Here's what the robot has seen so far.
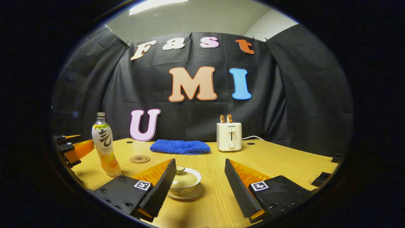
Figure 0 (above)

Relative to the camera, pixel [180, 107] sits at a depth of 798mm.
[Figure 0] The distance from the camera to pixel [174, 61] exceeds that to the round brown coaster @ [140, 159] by 461mm.
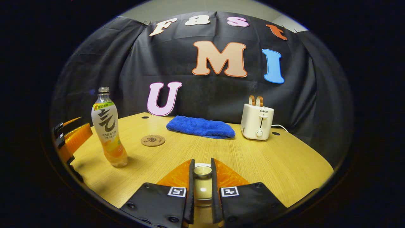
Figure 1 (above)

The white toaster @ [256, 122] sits 409mm from the camera.
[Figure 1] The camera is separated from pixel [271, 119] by 391mm.
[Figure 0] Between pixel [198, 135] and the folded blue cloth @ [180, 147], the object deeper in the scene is pixel [198, 135].
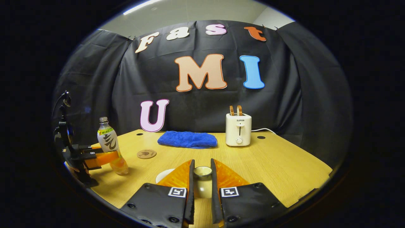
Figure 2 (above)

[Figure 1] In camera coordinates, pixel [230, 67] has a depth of 617mm.
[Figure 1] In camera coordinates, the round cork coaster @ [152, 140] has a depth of 336mm.
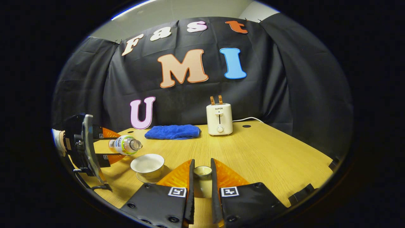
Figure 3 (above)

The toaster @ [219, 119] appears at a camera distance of 498mm.
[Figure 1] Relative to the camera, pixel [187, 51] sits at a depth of 632mm.
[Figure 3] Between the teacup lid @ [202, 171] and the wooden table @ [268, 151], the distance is 279mm.
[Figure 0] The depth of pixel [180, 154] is 474mm.
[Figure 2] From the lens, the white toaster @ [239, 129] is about 470mm away.
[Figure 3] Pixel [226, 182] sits 75mm from the camera.
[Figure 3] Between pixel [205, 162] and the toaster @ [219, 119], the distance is 268mm.
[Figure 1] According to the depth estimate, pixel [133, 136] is 346mm from the camera.
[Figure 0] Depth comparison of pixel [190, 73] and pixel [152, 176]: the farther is pixel [190, 73].
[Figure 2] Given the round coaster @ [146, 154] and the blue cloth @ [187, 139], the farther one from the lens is the blue cloth.
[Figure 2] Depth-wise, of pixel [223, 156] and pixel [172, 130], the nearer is pixel [223, 156].
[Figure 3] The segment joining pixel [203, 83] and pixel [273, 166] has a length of 726mm.
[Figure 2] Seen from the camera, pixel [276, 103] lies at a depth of 625mm.
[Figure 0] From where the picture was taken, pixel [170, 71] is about 788mm away.
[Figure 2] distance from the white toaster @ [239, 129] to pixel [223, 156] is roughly 164mm
